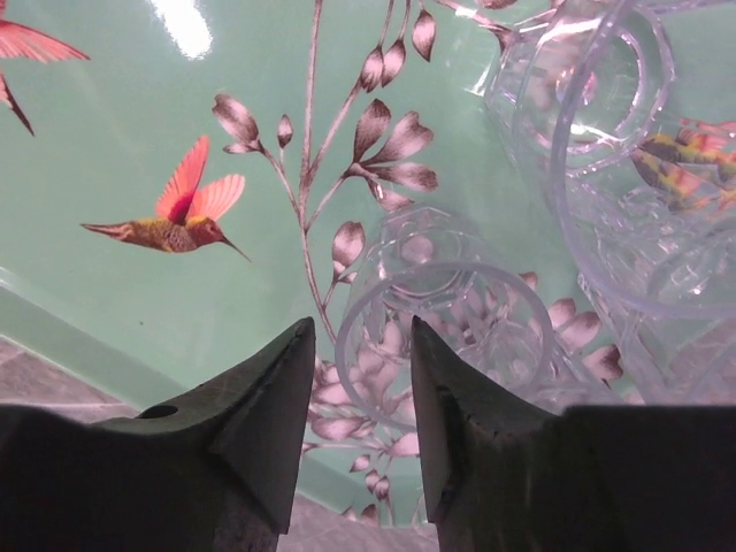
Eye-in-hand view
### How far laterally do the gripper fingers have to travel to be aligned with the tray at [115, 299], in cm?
Left by 11.5 cm

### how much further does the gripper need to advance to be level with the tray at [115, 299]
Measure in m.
0.041 m

